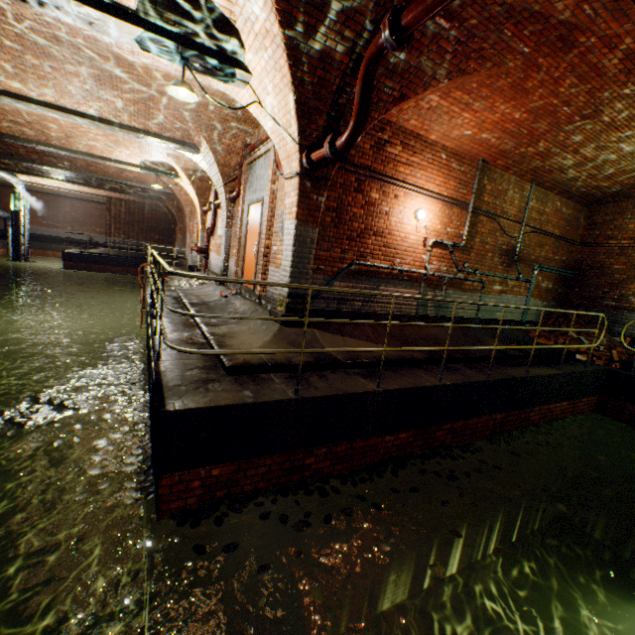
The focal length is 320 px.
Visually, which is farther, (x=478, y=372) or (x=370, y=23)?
(x=478, y=372)

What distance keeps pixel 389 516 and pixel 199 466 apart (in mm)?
3425

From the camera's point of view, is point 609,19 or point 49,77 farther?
point 49,77

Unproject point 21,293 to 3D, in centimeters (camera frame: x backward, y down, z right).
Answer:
(-2311, -177, -2156)

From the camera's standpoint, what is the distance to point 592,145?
6637 millimetres

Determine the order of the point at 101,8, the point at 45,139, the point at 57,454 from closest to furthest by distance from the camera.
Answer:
the point at 101,8
the point at 57,454
the point at 45,139

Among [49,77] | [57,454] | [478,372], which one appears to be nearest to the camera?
[478,372]

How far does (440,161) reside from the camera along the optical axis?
695cm

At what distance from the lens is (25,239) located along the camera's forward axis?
887 inches

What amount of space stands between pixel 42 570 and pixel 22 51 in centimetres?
1001

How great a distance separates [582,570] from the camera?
7.59 m

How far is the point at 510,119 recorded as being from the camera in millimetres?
5980

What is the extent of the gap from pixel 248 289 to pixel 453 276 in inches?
202

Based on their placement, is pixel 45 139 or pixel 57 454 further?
pixel 45 139

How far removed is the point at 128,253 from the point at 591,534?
30.0 m

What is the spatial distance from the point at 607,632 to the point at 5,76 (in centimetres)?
1711

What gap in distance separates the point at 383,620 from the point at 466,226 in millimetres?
8093

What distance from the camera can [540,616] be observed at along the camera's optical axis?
6.42 metres

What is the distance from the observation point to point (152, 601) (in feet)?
11.4

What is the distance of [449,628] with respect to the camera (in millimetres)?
5812

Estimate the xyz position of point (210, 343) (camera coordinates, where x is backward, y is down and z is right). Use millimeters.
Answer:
(-5145, 426, -1728)

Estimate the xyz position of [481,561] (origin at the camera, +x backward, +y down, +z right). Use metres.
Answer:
(-6.88, 5.28, 3.56)

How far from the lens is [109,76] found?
21.5 ft
